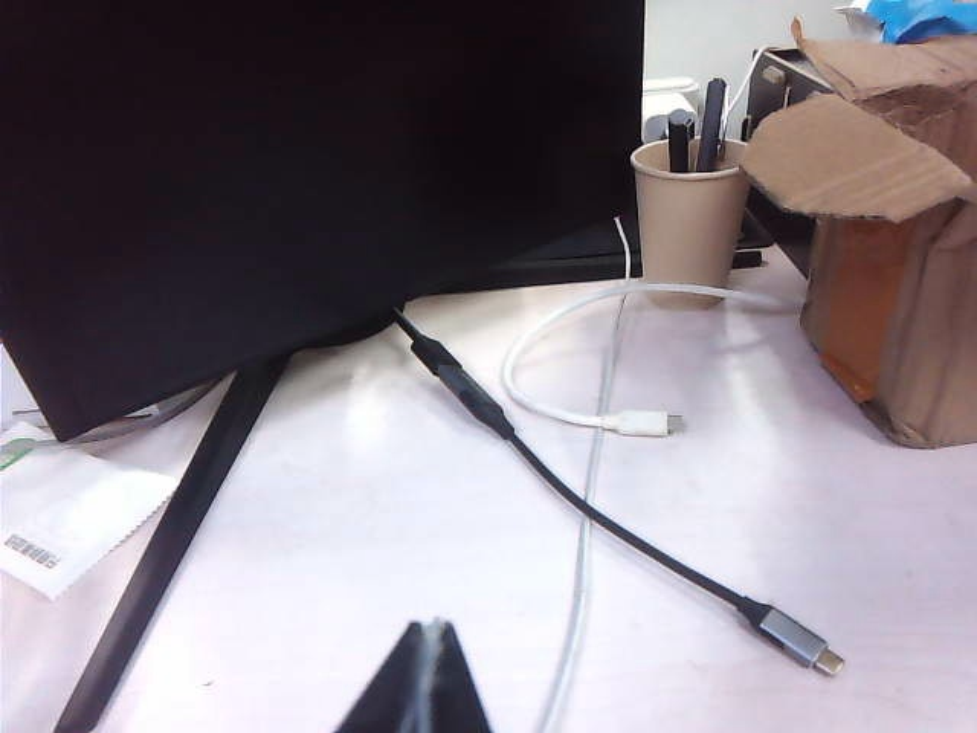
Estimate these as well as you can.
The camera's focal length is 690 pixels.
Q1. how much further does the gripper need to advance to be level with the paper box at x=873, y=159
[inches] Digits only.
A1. 8.3

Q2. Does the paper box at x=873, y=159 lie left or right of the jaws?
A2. right

